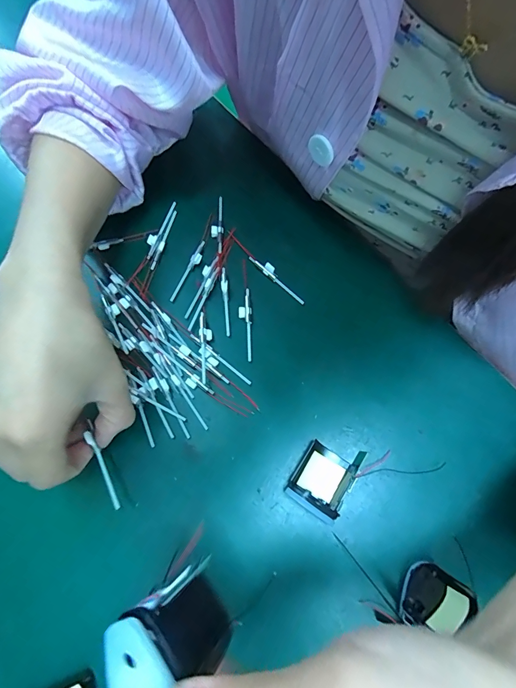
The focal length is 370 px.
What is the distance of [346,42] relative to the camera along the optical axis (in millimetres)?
179

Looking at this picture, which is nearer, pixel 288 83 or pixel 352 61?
pixel 352 61

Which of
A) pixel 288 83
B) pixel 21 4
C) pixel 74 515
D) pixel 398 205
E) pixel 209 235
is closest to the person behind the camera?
pixel 288 83

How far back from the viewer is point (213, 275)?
0.996 feet

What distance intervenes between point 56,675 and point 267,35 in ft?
1.281

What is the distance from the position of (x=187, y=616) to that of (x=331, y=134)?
260mm

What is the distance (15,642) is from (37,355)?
181 mm

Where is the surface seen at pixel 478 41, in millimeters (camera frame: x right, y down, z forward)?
(99, -135, 165)

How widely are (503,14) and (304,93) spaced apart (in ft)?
0.319

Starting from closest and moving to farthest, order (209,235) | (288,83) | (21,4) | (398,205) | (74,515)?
(288,83) → (398,205) → (74,515) → (209,235) → (21,4)

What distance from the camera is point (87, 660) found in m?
0.221

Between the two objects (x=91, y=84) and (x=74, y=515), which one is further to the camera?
(x=74, y=515)

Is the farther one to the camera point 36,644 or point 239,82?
point 239,82

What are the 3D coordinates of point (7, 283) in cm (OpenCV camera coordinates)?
(-13.8, -3.3, 20.4)

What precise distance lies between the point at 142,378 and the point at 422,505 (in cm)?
21.6

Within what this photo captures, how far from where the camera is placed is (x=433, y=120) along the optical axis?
7.60 inches

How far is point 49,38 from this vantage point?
242 millimetres

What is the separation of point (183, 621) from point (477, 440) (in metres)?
0.221

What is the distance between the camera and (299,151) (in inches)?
10.09

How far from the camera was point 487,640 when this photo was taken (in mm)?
130

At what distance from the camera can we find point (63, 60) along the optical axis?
23.6 cm

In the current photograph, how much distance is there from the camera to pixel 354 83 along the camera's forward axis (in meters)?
0.193

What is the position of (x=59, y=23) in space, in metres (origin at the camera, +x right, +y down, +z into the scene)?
(-0.129, -0.208, 0.241)
